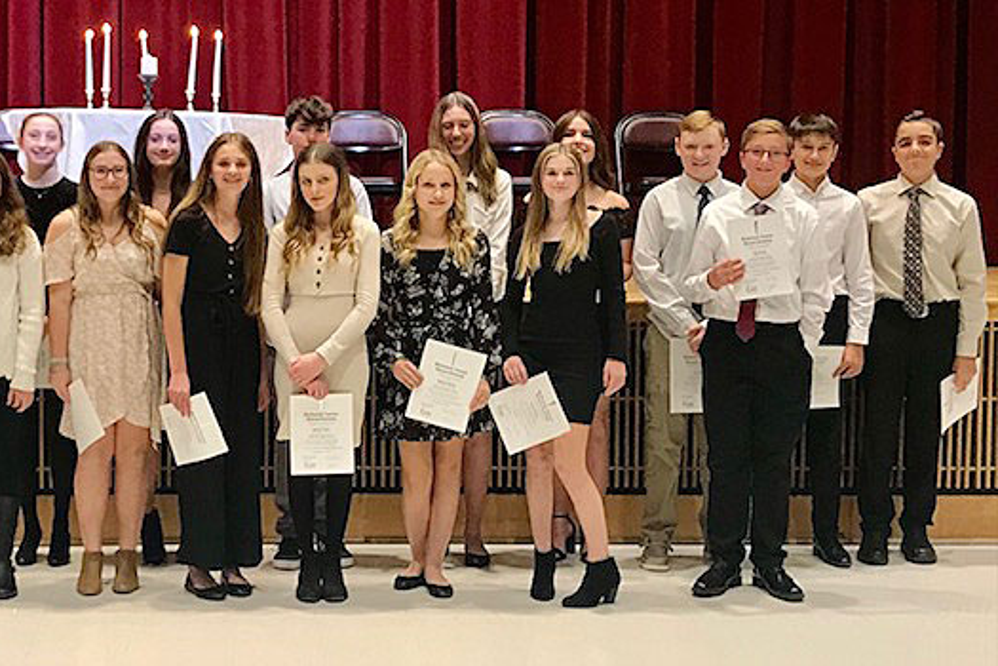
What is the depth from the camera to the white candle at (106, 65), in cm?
743.0
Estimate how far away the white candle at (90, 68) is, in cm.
745.3
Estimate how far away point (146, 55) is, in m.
7.486
